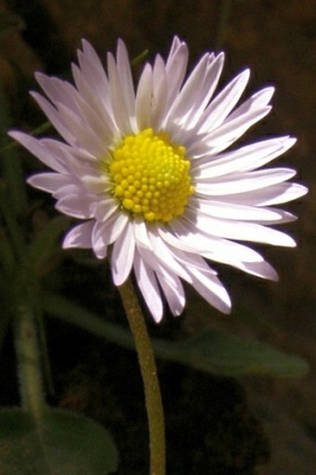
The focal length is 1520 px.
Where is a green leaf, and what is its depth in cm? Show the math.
Position in the image: (189, 349)
Edge pixels: (44, 310), (306, 372)
Size in the image = sqrt((306 - 44)^2 + (372 - 310)^2) = 269 px
True size: about 2.4 cm
Depth = focal length * true size / size in the image = 1520 * 2.4 / 269 = 13.6 cm
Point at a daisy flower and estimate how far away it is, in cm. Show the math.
Position in the image: (164, 171)
Edge pixels: (38, 73), (275, 277)
Size in the image = sqrt((275 - 38)^2 + (277 - 73)^2) = 313 px
True size: about 2.3 cm
Depth = focal length * true size / size in the image = 1520 * 2.3 / 313 = 11.2 cm
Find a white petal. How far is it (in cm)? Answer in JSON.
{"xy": [217, 249], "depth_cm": 10.9}
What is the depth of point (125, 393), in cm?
13.6
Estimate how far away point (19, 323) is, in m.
0.132
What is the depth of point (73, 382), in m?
0.133
